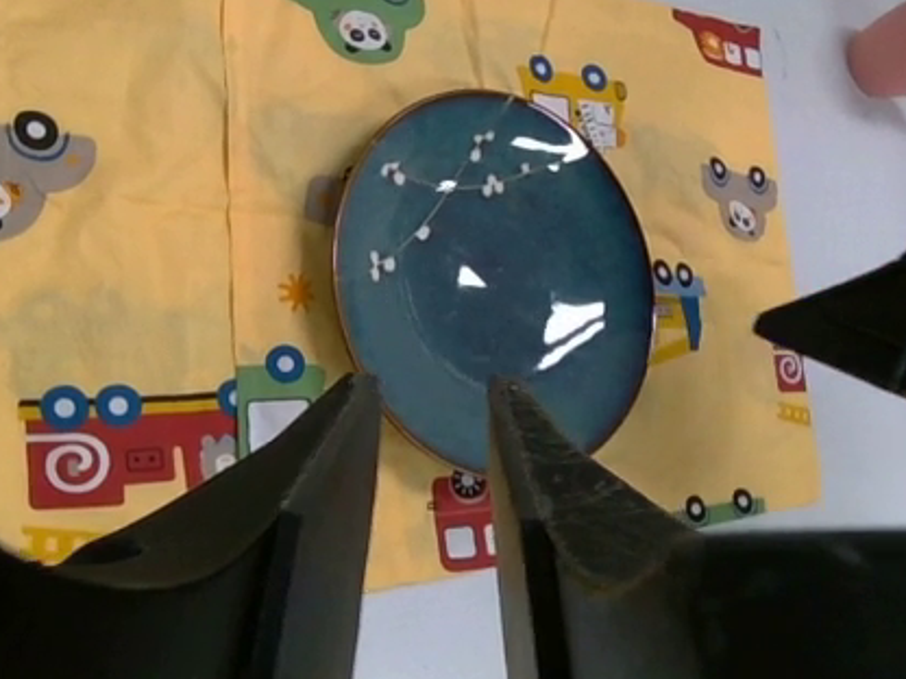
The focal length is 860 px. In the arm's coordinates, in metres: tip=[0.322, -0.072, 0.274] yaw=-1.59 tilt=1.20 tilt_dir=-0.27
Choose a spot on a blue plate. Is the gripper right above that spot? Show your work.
Blue plate: at (491, 257)
Where the gripper would land: (121, 459)
Gap right in the image ≈ 0.189 m
Gap up in the image ≈ 0.116 m
Image right, in the arm's axes = (cos(yaw), sin(yaw)) = (cos(-1.59), sin(-1.59)) = (-0.019, -1.000)
Image up, in the arm's axes = (-sin(yaw), cos(yaw)) = (1.000, -0.019)
Move = gap right · image right + gap up · image up = 0.189 · (-0.019, -1.000) + 0.116 · (1.000, -0.019) = (0.112, -0.191) m
Goal = tip + move = (0.322, -0.072) + (0.112, -0.191) = (0.434, -0.263) m
Distance to move = √(0.112² + (-0.191)²) = 0.221 m
Lined up (within 0.02 m)? 0.221 ≥ 0.02, so no
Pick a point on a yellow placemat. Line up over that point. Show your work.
Yellow placemat: at (162, 51)
Where the gripper would land: (121, 459)
Gap right in the image ≈ 0.001 m
Gap up in the image ≈ 0.191 m
Image right, in the arm's axes = (cos(yaw), sin(yaw)) = (cos(-1.59), sin(-1.59)) = (-0.019, -1.000)
Image up, in the arm's axes = (-sin(yaw), cos(yaw)) = (1.000, -0.019)
Move = gap right · image right + gap up · image up = 0.001 · (-0.019, -1.000) + 0.191 · (1.000, -0.019) = (0.191, -0.005) m
Goal = tip + move = (0.322, -0.072) + (0.191, -0.005) = (0.513, -0.077) m
Distance to move = √(0.191² + (-0.005)²) = 0.191 m
Already lined up (within 0.02 m)? 0.191 ≥ 0.02, so no
